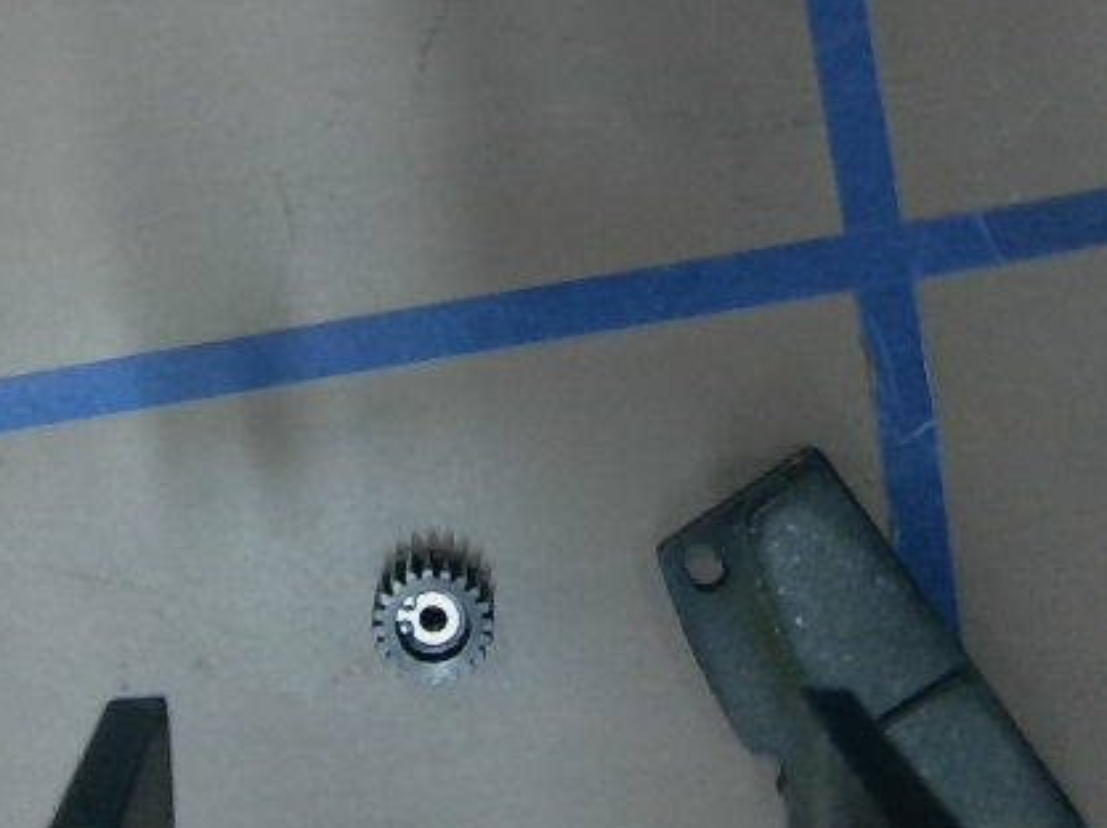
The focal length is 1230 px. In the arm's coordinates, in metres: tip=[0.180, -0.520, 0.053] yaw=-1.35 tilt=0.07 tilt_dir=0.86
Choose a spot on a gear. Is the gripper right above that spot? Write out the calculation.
Gear: pixel (434, 611)
Spot straight below the gripper: (466, 604)
Offset right in the image ≈ -0.006 m
Offset up in the image ≈ -0.004 m
Image right, in the arm's axes = (cos(yaw), sin(yaw)) = (cos(-1.35), sin(-1.35)) = (0.219, -0.976)
Image up, in the arm's axes = (-sin(yaw), cos(yaw)) = (0.976, 0.219)
Move = offset right × image right + offset up × image up = -0.006 × (0.219, -0.976) + (-0.004) × (0.976, 0.219) = (-0.005, 0.005) m
Goal = tip + move = (0.180, -0.520) + (-0.005, 0.005) = (0.175, -0.515) m
Distance to move = √((-0.005)² + 0.005²) = 0.007 m
Lined up (within 0.02 m)? 0.007 < 0.02, so yes
